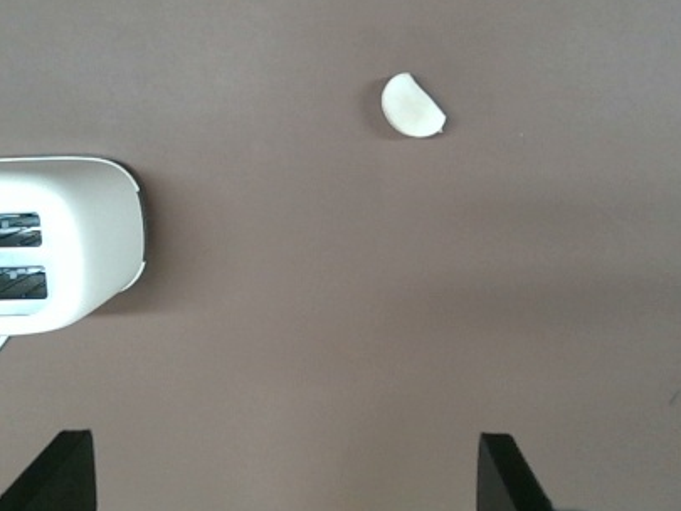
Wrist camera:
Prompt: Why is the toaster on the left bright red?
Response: It's white, not red.

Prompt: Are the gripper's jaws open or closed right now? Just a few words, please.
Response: They're open.

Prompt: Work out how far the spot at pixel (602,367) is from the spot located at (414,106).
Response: 32.9 cm or so.

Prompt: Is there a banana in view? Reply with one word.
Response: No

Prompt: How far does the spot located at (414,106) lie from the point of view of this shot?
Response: About 60.1 cm.

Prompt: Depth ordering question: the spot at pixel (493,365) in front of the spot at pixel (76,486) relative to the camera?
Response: no

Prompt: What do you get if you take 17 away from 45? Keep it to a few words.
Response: 28

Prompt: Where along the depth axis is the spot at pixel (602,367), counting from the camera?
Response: The depth is 67.3 cm.

